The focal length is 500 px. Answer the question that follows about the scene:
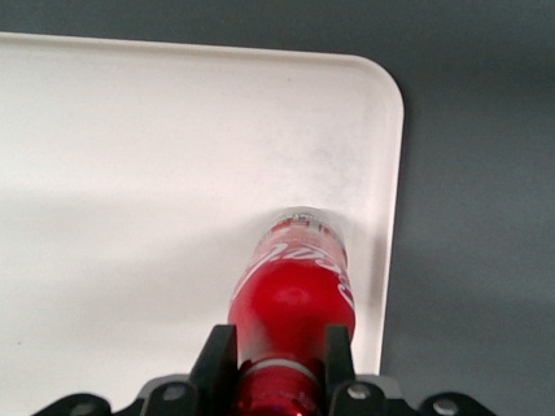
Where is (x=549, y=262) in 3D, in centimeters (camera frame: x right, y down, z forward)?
(17.2, 3.5, 30.8)

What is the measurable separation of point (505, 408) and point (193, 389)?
28.2cm

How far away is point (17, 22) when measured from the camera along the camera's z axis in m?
0.321

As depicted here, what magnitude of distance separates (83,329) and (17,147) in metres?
0.128

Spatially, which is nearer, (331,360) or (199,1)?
(331,360)

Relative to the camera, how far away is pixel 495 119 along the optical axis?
299 mm

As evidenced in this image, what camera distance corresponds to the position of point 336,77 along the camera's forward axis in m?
0.304

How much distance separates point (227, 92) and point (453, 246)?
6.80 inches

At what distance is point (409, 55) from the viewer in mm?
299

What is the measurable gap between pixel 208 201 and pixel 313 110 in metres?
0.088

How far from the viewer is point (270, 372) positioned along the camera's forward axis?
0.133m

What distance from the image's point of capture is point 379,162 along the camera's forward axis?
0.308 metres

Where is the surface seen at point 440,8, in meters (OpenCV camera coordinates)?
(0.100, -0.122, 0.294)

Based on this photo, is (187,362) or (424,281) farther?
(187,362)

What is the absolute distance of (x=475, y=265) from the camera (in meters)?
0.313

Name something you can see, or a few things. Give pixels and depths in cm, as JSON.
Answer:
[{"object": "bottle", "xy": [296, 294], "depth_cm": 17.8}, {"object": "pale cream tray", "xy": [78, 208], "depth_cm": 33.3}]

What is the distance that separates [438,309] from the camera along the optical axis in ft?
1.048

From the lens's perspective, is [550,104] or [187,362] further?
[187,362]
